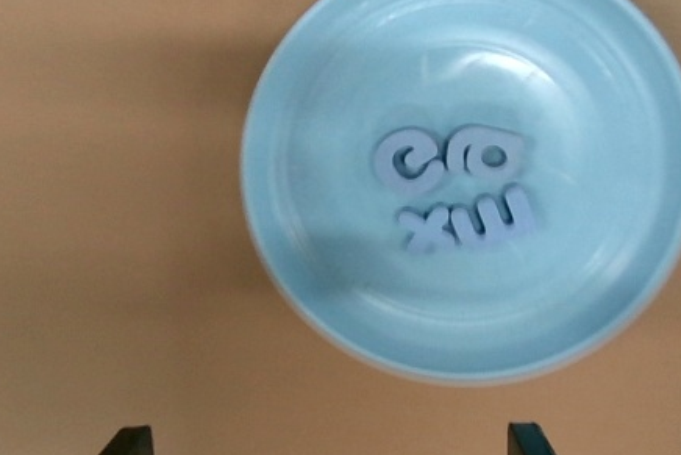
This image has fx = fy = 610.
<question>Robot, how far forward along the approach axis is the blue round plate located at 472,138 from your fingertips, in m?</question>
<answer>0.119 metres</answer>
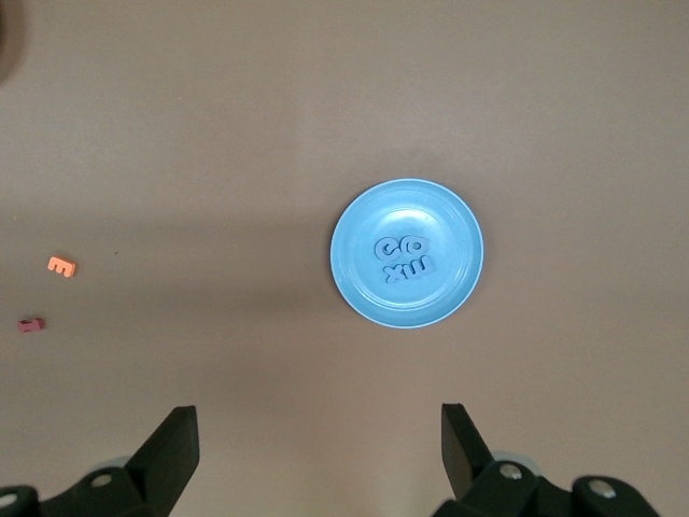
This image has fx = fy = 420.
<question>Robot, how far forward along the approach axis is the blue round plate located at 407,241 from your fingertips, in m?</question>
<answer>0.395 metres</answer>
